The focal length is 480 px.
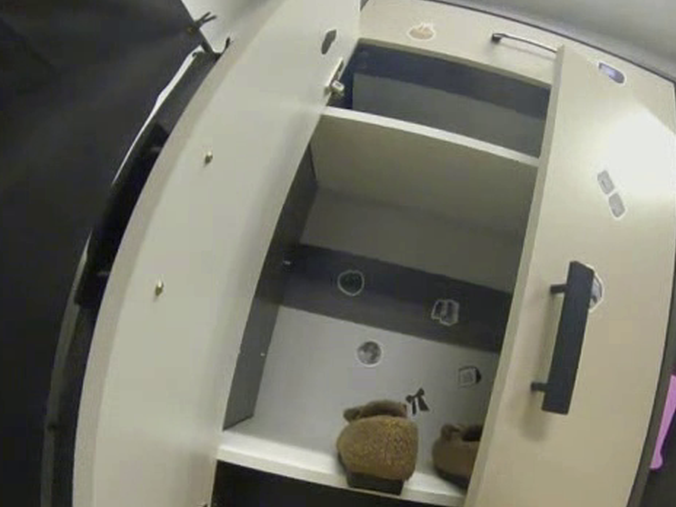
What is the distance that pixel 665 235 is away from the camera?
0.448m

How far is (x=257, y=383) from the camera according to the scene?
2.348 feet

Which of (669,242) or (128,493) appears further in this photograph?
(669,242)

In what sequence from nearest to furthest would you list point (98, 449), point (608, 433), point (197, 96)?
1. point (98, 449)
2. point (197, 96)
3. point (608, 433)

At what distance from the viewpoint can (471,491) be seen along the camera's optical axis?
31.8 cm

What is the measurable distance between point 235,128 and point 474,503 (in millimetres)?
387

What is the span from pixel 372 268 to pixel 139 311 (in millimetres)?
560

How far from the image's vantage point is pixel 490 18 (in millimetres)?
662

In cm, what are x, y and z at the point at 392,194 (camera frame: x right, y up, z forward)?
(8.9, 11.6, 79.1)

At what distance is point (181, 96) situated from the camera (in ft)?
3.616

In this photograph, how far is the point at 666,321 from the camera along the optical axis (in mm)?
425

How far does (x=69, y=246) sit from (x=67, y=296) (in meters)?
0.109

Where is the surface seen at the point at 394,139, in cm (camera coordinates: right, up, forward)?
(6.9, 18.1, 62.6)

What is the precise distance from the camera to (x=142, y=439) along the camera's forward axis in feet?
0.909

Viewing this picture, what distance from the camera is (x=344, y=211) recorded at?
32.39 inches

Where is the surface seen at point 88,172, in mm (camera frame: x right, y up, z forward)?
(-521, 220, 863)

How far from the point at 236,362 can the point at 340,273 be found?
297mm

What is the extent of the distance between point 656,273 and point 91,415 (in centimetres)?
53.9

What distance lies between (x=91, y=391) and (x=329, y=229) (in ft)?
2.023

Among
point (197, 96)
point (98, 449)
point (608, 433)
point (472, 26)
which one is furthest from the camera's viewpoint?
point (472, 26)

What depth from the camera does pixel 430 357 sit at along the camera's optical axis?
0.751 metres

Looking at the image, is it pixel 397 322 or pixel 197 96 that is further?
pixel 397 322

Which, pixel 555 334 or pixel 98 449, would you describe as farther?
pixel 555 334
